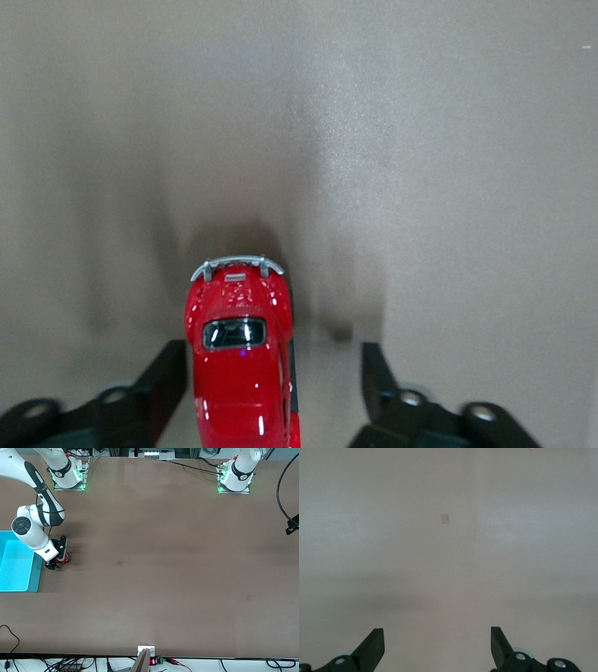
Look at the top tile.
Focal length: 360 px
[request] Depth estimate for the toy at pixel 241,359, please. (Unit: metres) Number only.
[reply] 0.129
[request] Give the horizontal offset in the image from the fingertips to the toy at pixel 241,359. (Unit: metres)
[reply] 0.011 left
